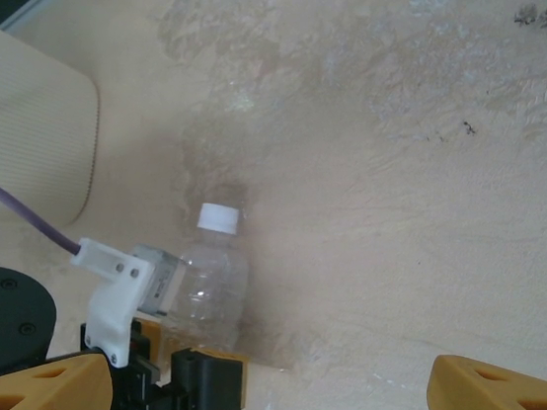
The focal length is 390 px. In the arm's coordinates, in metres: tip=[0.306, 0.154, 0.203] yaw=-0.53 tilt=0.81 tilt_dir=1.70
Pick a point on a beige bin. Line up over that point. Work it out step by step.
Beige bin: pixel (24, 109)
Where the gripper would land: (429, 320)
Gap right in the image: about -0.365 m
Gap up in the image: about 0.201 m
Image right, in the arm's axes = (cos(yaw), sin(yaw)) = (cos(-0.53), sin(-0.53)) = (0.863, -0.506)
Image up, in the arm's axes = (-sin(yaw), cos(yaw)) = (0.506, 0.863)
Move = gap right * image right + gap up * image up = -0.365 * (0.863, -0.506) + 0.201 * (0.506, 0.863) = (-0.213, 0.358) m
Target = tip + move = (0.306, 0.154) + (-0.213, 0.358) = (0.093, 0.512) m
Distance to move = sqrt((-0.213)^2 + 0.358^2) = 0.417 m
Lined up already (within 0.02 m)? 0.417 >= 0.02, so no
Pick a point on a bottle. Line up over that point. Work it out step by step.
Bottle: pixel (203, 316)
Where the gripper would land: (429, 320)
Gap right in the image: about -0.161 m
Gap up in the image: about -0.003 m
Image right, in the arm's axes = (cos(yaw), sin(yaw)) = (cos(-0.53), sin(-0.53)) = (0.863, -0.506)
Image up, in the arm's axes = (-sin(yaw), cos(yaw)) = (0.506, 0.863)
Move = gap right * image right + gap up * image up = -0.161 * (0.863, -0.506) + (-0.003) * (0.506, 0.863) = (-0.140, 0.079) m
Target = tip + move = (0.306, 0.154) + (-0.140, 0.079) = (0.166, 0.233) m
Distance to move = sqrt((-0.140)^2 + 0.079^2) = 0.161 m
Lined up already (within 0.02 m)? 0.161 >= 0.02, so no
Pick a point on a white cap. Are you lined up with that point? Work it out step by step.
White cap: pixel (216, 217)
Where the gripper would land: (429, 320)
Gap right in the image: about -0.142 m
Gap up in the image: about 0.073 m
Image right, in the arm's axes = (cos(yaw), sin(yaw)) = (cos(-0.53), sin(-0.53)) = (0.863, -0.506)
Image up, in the arm's axes = (-sin(yaw), cos(yaw)) = (0.506, 0.863)
Move = gap right * image right + gap up * image up = -0.142 * (0.863, -0.506) + 0.073 * (0.506, 0.863) = (-0.086, 0.135) m
Target = tip + move = (0.306, 0.154) + (-0.086, 0.135) = (0.220, 0.289) m
Distance to move = sqrt((-0.086)^2 + 0.135^2) = 0.160 m
Lined up (within 0.02 m)? 0.160 >= 0.02, so no
